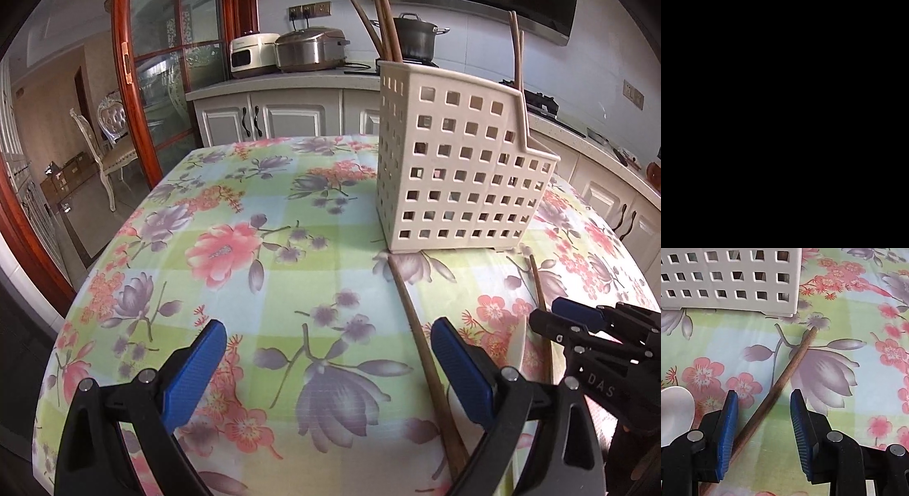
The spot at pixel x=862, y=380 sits 146 mm from the camera.
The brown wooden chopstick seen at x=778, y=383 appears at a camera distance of 141 mm.
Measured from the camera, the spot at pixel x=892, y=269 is 230 mm away.
